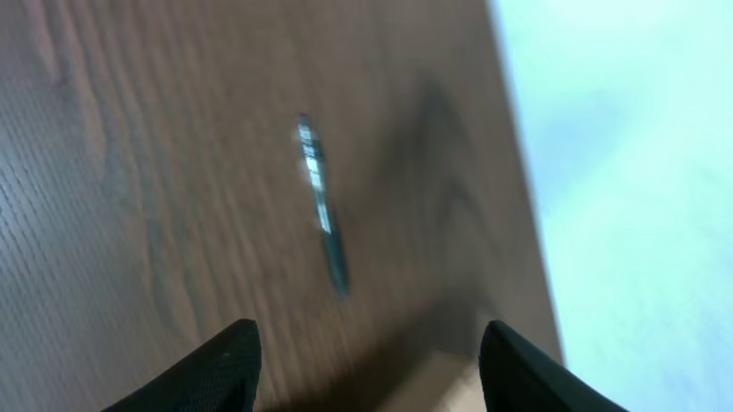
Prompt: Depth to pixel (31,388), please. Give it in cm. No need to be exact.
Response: about 21 cm

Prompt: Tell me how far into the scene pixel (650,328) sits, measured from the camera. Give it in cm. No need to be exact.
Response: about 35 cm

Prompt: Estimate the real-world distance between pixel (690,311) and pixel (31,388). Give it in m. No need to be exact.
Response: about 0.48 m

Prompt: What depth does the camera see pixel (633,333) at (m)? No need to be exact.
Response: about 0.36 m

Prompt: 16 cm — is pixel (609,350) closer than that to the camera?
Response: no

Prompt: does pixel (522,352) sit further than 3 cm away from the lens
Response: yes

